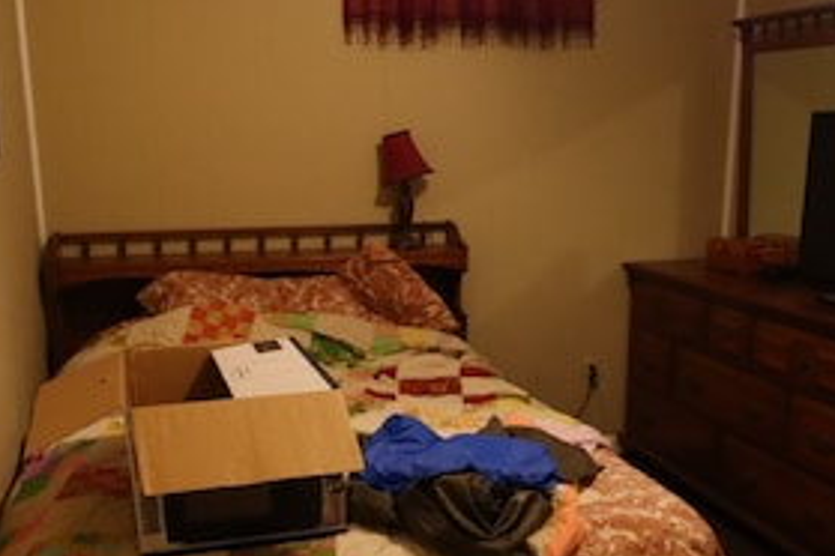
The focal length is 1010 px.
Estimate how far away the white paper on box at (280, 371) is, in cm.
209.4
